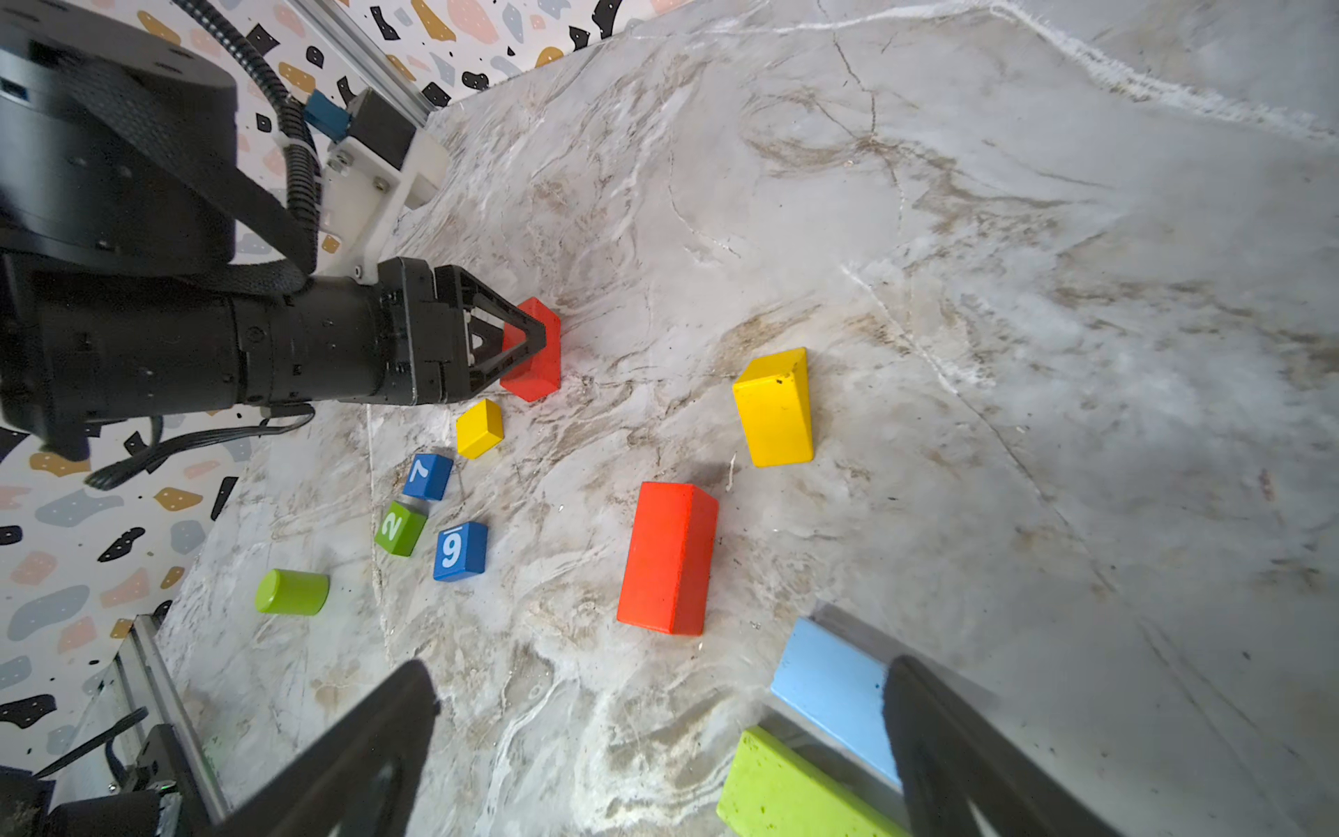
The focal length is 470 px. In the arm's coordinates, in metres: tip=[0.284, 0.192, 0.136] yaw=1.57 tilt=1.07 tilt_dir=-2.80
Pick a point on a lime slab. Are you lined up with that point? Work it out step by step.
Lime slab: pixel (791, 791)
Where the gripper would land if lowered vertically: (804, 686)
Offset right in the picture ≈ -0.010 m
Offset up in the picture ≈ -0.031 m
Picture right, in the arm's axes = (cos(yaw), sin(yaw)) = (cos(1.57), sin(1.57)) = (0.001, 1.000)
Picture up, in the arm's axes = (-sin(yaw), cos(yaw)) = (-1.000, 0.001)
Move = offset right * picture right + offset up * picture up = -0.010 * (0.001, 1.000) + (-0.031) * (-1.000, 0.001) = (0.031, -0.010) m
New position = tip + move = (0.284, 0.192) + (0.031, -0.010) = (0.315, 0.182) m
Distance to move = sqrt(0.031^2 + (-0.010)^2) = 0.033 m
Lined up (within 0.02 m)? 0.033 >= 0.02, so no
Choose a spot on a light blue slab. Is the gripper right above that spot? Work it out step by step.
Light blue slab: pixel (832, 688)
Where the gripper would land if lowered vertically: (804, 686)
Offset right in the picture ≈ 0.010 m
Offset up in the picture ≈ -0.001 m
Picture right, in the arm's axes = (cos(yaw), sin(yaw)) = (cos(1.57), sin(1.57)) = (0.001, 1.000)
Picture up, in the arm's axes = (-sin(yaw), cos(yaw)) = (-1.000, 0.001)
Move = offset right * picture right + offset up * picture up = 0.010 * (0.001, 1.000) + (-0.001) * (-1.000, 0.001) = (0.001, 0.010) m
New position = tip + move = (0.284, 0.192) + (0.001, 0.010) = (0.285, 0.202) m
Distance to move = sqrt(0.001^2 + 0.010^2) = 0.010 m
Lined up (within 0.02 m)? 0.010 < 0.02, so yes
